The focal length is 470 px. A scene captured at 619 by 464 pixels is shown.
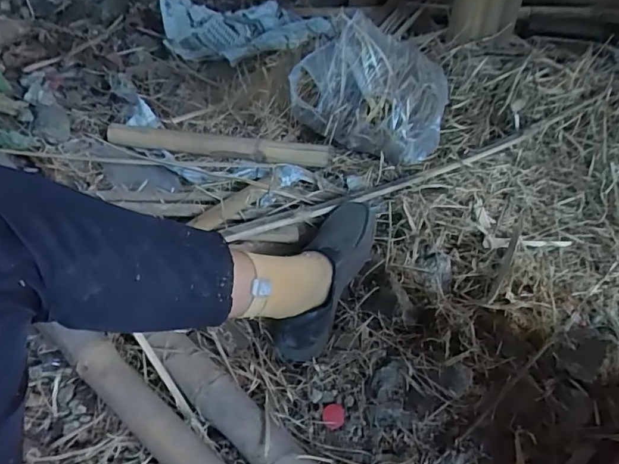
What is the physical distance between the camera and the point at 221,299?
1.764ft

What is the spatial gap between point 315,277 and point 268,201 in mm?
193

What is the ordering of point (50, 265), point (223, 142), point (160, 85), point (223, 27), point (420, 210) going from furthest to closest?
point (223, 27) → point (160, 85) → point (223, 142) → point (420, 210) → point (50, 265)

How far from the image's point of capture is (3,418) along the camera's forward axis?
32.6 centimetres

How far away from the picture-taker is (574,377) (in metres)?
0.650

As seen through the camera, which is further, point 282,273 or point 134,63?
point 134,63

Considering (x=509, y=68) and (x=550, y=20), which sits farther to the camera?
(x=550, y=20)

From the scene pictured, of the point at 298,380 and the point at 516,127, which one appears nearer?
the point at 298,380

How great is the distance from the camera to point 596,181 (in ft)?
2.889

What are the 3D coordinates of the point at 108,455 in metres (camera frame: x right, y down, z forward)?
(-0.233, 0.259, 0.543)

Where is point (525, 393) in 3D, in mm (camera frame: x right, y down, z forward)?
(291, 217, 634)

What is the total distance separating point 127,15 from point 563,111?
1227mm

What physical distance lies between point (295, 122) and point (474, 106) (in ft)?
1.289

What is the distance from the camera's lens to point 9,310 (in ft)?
1.131

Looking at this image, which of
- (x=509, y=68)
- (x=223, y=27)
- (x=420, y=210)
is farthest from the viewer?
(x=223, y=27)

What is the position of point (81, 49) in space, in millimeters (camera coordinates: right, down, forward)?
(-599, -480, 1239)

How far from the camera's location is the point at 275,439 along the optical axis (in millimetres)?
523

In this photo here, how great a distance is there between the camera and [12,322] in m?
0.345

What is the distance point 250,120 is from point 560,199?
2.051 feet

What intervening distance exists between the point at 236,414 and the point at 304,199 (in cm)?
39.2

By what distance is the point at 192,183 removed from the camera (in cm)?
88.2

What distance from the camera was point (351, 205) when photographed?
2.566 feet

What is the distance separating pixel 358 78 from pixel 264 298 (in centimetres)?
47.5
